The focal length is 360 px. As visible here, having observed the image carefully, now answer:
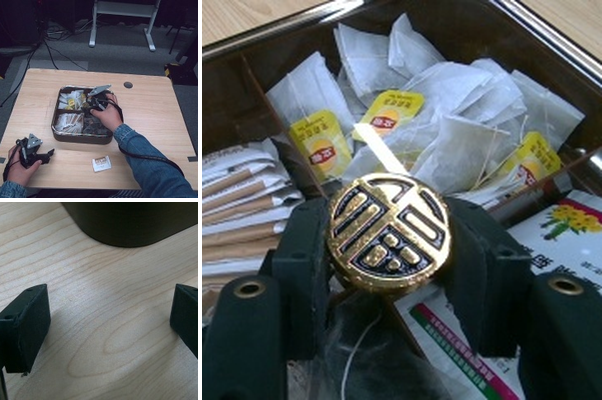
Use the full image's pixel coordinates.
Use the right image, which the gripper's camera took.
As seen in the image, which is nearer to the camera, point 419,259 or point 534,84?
point 419,259

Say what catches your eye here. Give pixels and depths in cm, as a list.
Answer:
- gold knob [387, 225]: 9.3 cm
- stick packets [208, 217]: 13.9 cm
- tea bags [434, 126]: 15.3 cm

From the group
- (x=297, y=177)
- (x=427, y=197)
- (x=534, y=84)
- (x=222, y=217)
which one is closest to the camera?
(x=427, y=197)

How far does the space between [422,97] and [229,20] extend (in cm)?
20.0

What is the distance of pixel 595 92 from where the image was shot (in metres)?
0.169

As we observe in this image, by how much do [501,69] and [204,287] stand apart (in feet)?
0.525

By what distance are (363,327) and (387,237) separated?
0.127 ft

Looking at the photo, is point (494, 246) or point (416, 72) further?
point (416, 72)

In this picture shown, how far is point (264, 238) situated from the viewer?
0.132m

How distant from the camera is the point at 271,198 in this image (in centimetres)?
14.8

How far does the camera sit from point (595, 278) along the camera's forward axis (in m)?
0.135

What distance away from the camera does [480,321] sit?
0.078 m

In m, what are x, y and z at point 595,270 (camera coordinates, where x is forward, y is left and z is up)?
(0.139, -0.068, -0.025)

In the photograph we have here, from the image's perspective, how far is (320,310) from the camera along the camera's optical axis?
78 mm

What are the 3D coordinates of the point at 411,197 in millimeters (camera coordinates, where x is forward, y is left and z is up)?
(97, -2, 1)

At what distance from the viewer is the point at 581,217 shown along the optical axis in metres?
0.164

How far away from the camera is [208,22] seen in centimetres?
26.5
